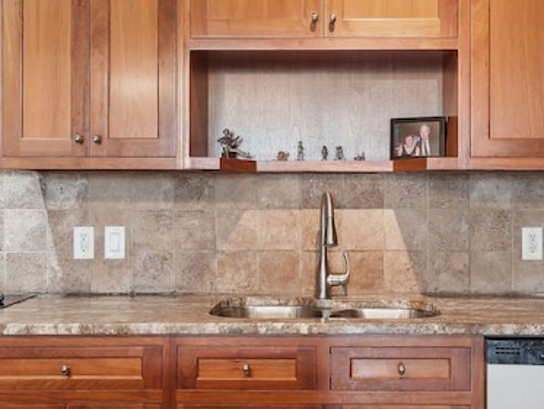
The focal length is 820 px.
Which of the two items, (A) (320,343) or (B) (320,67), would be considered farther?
(B) (320,67)

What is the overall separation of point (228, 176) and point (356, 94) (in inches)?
22.0

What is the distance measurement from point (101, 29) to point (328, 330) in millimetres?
1217

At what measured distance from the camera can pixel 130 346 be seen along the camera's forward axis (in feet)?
7.78

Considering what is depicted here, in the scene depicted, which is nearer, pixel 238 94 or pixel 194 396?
pixel 194 396

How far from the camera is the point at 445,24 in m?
2.59

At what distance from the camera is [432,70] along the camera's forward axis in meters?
2.94

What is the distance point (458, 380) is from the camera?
2.30 metres

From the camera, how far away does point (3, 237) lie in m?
3.07

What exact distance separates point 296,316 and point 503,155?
2.97 ft

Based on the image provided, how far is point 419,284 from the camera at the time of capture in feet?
9.66

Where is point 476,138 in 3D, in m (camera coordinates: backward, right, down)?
(-2.58, 0.66, -0.21)

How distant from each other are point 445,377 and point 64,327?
3.58ft

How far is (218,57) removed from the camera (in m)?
2.87

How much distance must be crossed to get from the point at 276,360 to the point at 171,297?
2.36ft

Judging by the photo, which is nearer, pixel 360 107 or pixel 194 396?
pixel 194 396

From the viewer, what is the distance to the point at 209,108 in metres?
3.01

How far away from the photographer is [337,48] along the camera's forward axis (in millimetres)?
2630

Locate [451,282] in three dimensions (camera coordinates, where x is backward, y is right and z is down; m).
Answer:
(-2.93, 0.65, 0.28)

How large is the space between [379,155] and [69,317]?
1224mm

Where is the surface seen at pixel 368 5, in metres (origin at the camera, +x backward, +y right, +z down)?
(-2.62, 0.31, -0.64)
